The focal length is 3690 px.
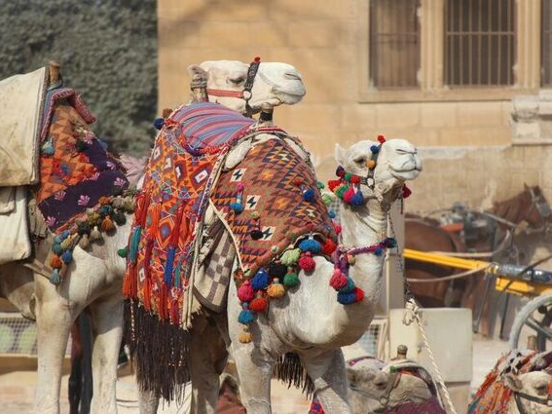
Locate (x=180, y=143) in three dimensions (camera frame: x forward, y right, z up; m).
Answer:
(17.94, -0.46, 0.31)

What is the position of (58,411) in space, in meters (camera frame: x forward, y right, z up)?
(19.61, -1.15, -1.09)

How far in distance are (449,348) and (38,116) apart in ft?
20.9

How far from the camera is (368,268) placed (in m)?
15.2

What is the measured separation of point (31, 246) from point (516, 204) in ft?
81.9

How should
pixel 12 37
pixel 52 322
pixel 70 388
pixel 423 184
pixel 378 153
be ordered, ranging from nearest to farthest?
pixel 378 153, pixel 52 322, pixel 70 388, pixel 423 184, pixel 12 37

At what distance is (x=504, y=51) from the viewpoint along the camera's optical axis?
48275 millimetres

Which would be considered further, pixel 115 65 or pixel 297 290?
pixel 115 65

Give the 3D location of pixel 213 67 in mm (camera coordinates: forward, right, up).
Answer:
(19173, -324, 723)

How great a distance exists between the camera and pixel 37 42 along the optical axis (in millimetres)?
53476

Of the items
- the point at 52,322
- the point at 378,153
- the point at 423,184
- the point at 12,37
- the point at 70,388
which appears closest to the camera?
the point at 378,153

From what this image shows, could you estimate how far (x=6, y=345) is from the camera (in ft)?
90.6

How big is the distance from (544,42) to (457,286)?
8.13 m

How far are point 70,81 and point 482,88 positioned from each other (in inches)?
296

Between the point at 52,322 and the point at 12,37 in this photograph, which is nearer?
the point at 52,322

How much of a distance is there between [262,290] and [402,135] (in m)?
31.1

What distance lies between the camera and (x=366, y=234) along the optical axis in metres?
15.2

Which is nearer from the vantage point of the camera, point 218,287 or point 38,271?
point 218,287

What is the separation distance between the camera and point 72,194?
1975cm

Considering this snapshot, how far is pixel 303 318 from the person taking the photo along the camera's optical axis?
1575 centimetres

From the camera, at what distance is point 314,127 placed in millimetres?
47937

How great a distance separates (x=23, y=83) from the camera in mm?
20284

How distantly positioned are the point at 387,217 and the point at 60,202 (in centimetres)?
470
